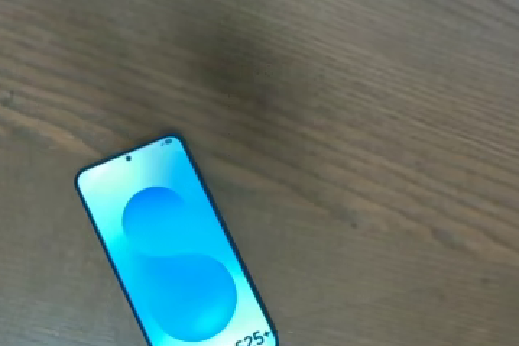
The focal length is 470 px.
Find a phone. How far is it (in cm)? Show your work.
Location: (161, 230)
Endpoints: (122, 290), (230, 239)
Span in pixels = √((230 − 122)² + (290 − 239)²) = 119 px
Real span ≈ 7.5 cm
Depth = focal length × real span ÷ span in pixels = 470 × 7.5 ÷ 119 = 29.6 cm
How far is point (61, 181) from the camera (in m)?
0.303
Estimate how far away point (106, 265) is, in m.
0.301
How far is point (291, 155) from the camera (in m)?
0.335
